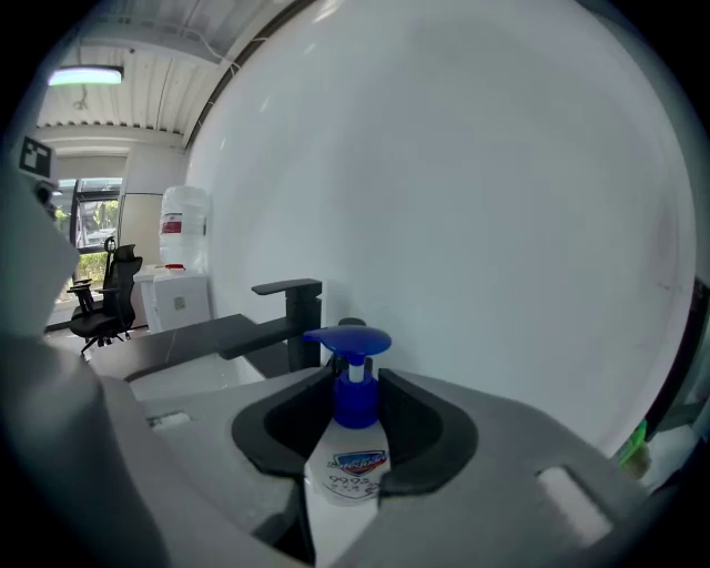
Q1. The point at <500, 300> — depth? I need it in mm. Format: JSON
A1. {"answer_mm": 163}

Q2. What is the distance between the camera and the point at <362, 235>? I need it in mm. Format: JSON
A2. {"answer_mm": 250}

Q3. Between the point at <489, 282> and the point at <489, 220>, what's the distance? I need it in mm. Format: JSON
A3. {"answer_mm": 74}

